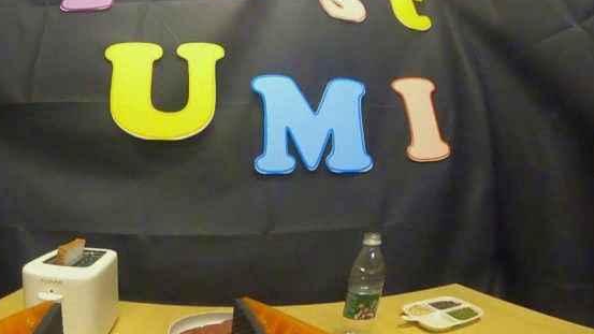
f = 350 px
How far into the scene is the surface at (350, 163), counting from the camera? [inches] 36.8
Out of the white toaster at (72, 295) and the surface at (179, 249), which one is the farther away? surface at (179, 249)
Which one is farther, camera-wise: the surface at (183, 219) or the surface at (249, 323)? surface at (183, 219)
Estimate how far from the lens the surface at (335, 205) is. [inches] 35.6
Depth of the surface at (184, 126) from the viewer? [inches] 32.0
